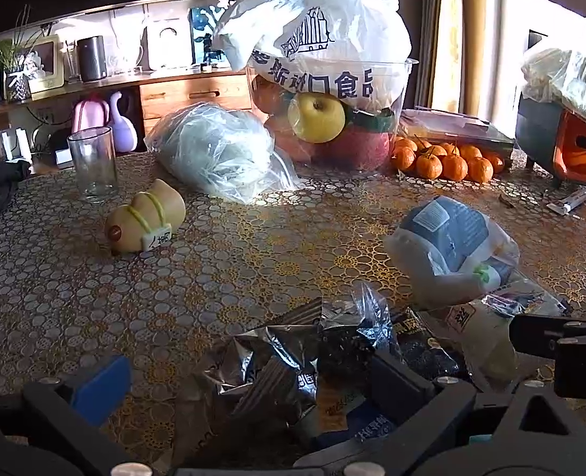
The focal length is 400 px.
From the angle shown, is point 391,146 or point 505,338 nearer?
point 505,338

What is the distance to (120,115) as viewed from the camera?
4.802 feet

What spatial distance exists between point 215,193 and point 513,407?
0.37 meters

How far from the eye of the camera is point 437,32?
1313mm

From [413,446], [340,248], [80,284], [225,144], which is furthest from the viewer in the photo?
[225,144]

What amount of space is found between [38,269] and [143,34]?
168.9 cm

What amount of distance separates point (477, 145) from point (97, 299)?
53.0 centimetres

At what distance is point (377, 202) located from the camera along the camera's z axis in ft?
1.41

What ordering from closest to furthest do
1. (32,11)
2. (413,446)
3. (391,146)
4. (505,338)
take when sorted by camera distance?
1. (413,446)
2. (505,338)
3. (391,146)
4. (32,11)

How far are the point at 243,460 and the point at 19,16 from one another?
6.393 feet

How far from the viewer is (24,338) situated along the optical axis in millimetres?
229

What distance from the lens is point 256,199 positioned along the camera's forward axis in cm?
42.8

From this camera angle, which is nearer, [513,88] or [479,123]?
[479,123]

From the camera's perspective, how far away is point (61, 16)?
1.33m

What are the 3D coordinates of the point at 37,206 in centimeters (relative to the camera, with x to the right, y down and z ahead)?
(-31.2, -4.4, 41.6)

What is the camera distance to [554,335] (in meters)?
0.14

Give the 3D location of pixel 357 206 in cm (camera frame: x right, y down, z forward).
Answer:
(6.9, -3.4, 41.8)

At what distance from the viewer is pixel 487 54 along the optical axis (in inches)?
53.16

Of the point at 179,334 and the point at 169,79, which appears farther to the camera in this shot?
the point at 169,79

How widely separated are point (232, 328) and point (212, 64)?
1627 mm

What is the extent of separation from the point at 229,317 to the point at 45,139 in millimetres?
1819

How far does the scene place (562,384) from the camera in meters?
0.12

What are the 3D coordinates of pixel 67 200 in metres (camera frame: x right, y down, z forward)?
(-0.273, -0.050, 0.428)
